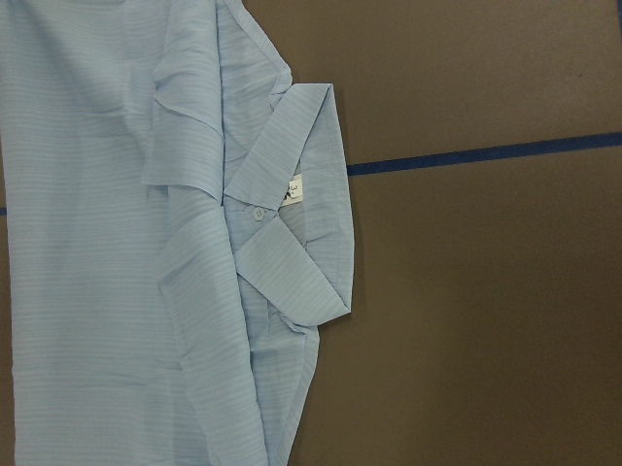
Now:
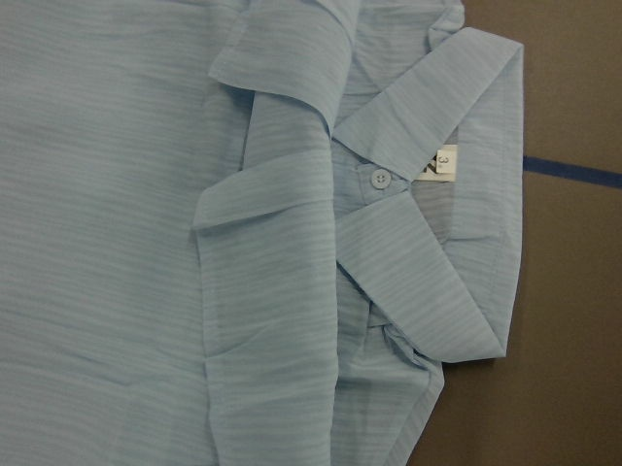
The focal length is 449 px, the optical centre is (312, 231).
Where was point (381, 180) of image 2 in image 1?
[259, 214]
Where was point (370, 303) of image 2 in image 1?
[267, 299]
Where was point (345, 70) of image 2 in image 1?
[217, 149]
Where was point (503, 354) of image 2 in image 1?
[348, 311]
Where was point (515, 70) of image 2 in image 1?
[330, 104]
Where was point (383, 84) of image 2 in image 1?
[249, 146]
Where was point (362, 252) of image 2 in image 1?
[255, 267]
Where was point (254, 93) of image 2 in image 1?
[172, 182]
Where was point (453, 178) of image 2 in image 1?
[302, 198]
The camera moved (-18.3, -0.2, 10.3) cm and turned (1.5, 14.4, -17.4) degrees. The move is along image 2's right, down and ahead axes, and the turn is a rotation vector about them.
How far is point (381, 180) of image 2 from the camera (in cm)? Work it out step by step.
Same point in image 1: (259, 214)
Lens distortion: small
Without the rotation = (259, 214) rotated by (-1.5, -14.4, 17.4) degrees = (147, 191)
Parallax in x = 147 − 381 = -234 px
Pixels from centre = 147 − 312 = -165 px
Depth = (focal length × move right − pixels from centre × move ahead) / parallax = (449 × (-18.3) − (-165) × 10.3) / (-234) = (-8216.7 − (-1699.5)) / (-234) = -6517.2 / (-234) = 27.9 cm
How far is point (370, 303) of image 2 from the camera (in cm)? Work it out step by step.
Same point in image 1: (267, 299)
Lens distortion: small
Without the rotation = (267, 299) rotated by (-1.5, -14.4, 17.4) degrees = (127, 280)
Parallax in x = 127 − 370 = -243 px
Pixels from centre = 127 − 312 = -185 px
Depth = (focal length × move right − pixels from centre × move ahead) / parallax = (449 × (-18.3) − (-185) × 10.3) / (-243) = (-8216.7 − (-1905.5)) / (-243) = -6311.2 / (-243) = 26.0 cm
